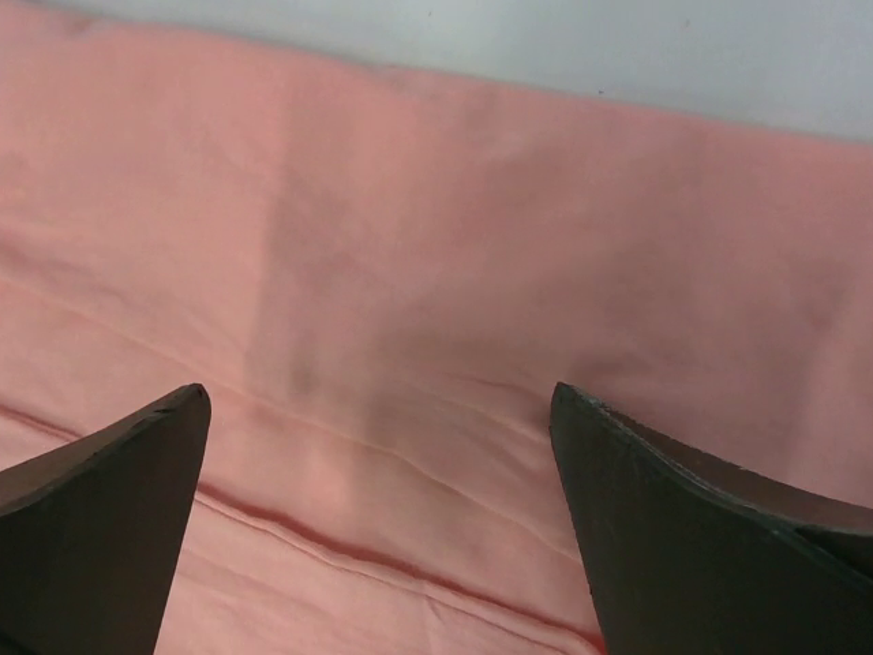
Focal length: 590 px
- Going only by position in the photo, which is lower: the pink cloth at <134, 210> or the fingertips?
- The fingertips.
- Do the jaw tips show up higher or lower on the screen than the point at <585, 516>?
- Higher.
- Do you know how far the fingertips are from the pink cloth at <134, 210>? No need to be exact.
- 0.12 m.
